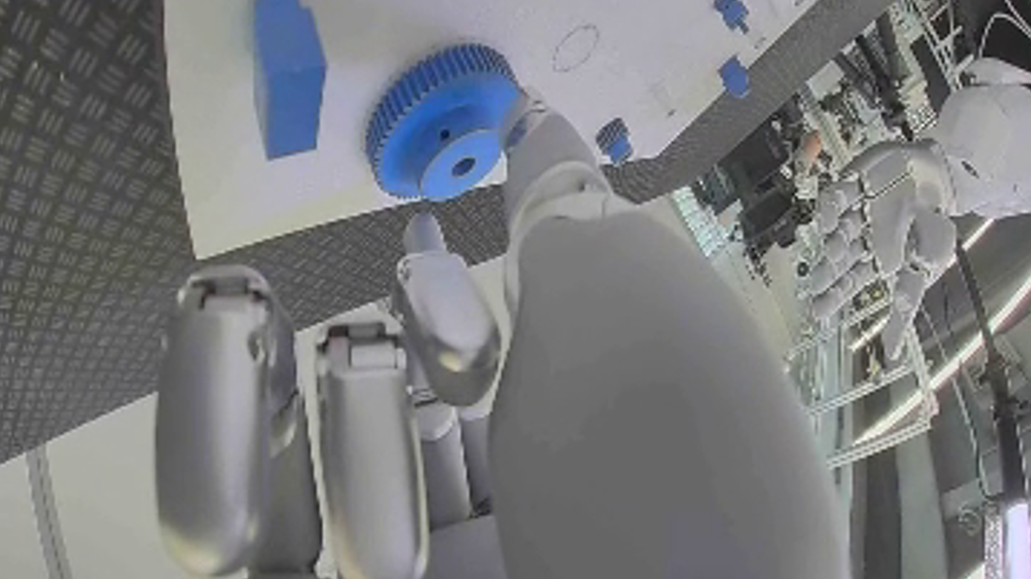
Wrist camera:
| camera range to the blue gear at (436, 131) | 12.2 centimeters |
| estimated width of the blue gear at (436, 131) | 5.5 centimeters |
